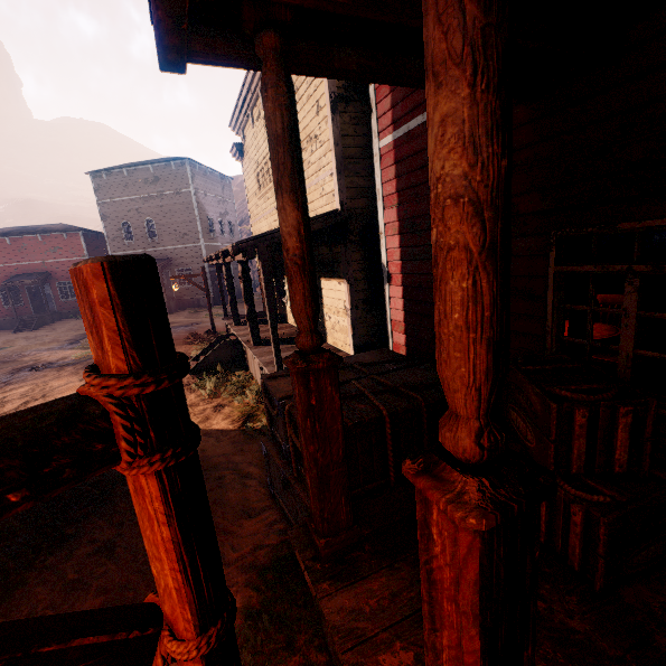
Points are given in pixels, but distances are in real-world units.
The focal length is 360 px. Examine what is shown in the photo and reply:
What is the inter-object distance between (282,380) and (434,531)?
3731mm

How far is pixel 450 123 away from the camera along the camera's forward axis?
88cm

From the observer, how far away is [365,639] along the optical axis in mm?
2196

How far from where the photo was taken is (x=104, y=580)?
13.5ft

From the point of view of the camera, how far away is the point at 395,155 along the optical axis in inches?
223

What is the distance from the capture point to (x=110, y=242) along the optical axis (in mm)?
29502

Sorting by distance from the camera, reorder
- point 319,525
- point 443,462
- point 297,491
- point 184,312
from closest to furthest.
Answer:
point 443,462, point 319,525, point 297,491, point 184,312

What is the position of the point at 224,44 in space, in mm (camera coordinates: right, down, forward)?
(-687, -1834, 2343)

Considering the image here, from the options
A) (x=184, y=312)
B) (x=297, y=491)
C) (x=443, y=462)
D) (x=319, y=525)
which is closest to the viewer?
(x=443, y=462)

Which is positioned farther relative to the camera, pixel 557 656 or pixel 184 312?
pixel 184 312

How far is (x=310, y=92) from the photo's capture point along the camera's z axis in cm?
795

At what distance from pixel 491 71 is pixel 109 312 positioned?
105 cm

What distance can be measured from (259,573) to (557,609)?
2972mm

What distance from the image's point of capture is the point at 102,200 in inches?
1134

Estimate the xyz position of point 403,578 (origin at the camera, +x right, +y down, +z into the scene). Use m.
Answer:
(0.52, 1.81, 2.58)

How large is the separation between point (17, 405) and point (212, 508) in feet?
30.2

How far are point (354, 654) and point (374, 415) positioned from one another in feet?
5.84

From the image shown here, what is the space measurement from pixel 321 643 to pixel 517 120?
534 centimetres

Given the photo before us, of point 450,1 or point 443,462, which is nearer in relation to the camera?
point 450,1

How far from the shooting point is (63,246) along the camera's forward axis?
95.7 feet

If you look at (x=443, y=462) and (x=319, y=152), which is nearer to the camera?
(x=443, y=462)

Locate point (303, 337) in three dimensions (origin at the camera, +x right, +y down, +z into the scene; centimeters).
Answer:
(-20, 4, 254)

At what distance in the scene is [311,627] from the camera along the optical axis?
3.28m
